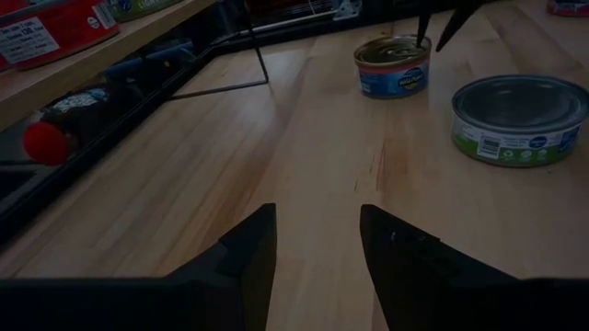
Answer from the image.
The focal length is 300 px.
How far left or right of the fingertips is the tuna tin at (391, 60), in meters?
Right: 0.094m

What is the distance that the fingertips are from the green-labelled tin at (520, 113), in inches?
About 7.6in

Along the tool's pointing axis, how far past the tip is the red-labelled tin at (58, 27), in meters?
About 0.129m

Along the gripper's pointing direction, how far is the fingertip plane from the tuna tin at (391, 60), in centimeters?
About 25.3cm

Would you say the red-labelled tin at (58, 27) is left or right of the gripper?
Left

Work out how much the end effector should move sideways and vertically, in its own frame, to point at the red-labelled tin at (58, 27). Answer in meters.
Left: 0.176m; up: 0.078m

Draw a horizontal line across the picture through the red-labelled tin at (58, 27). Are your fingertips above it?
No

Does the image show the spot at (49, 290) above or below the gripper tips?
Below

